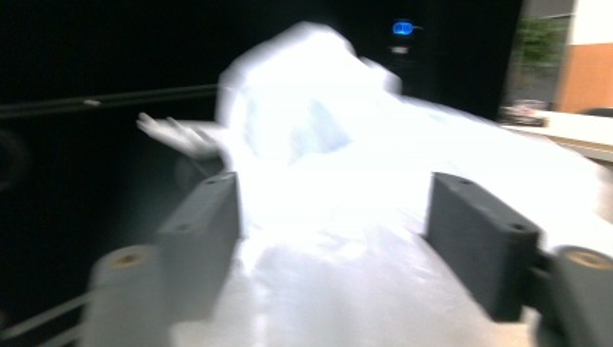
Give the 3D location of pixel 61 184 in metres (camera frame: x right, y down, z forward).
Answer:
(-0.792, 0.037, 1.010)

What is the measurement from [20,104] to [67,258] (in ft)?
1.623

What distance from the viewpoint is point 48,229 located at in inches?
39.90

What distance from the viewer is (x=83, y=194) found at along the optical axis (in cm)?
102.2

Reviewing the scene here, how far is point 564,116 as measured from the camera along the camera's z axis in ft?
6.260

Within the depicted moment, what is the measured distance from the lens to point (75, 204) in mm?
1022

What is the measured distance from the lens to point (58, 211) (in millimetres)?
1016

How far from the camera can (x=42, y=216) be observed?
1.009 m

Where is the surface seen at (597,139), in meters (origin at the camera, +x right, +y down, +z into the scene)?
(1.300, -0.150, 1.391)

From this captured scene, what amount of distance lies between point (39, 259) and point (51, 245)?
0.054 m

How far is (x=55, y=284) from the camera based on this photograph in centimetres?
101.5

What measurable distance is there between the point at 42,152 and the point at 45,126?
0.084m

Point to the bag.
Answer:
(326, 145)

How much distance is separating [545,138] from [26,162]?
2114 millimetres

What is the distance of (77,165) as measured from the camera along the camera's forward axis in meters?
1.010
